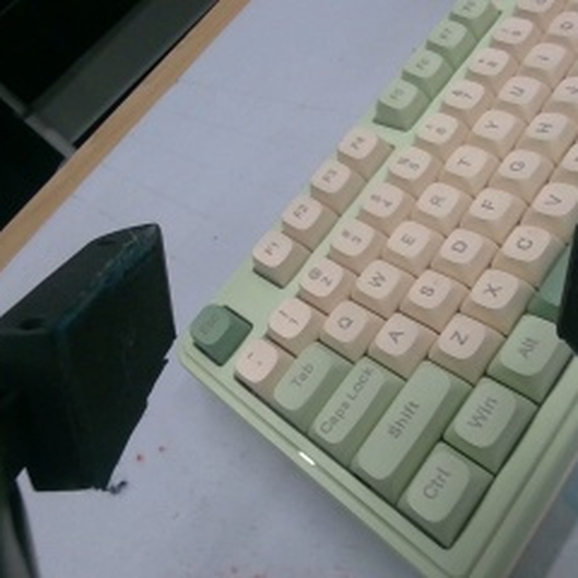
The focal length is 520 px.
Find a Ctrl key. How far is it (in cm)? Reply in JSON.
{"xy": [446, 487], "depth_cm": 14.0}
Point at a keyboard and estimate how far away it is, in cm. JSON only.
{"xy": [567, 111], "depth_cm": 19.1}
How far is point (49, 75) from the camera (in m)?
1.426
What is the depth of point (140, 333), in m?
0.089
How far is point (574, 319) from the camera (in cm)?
9.7
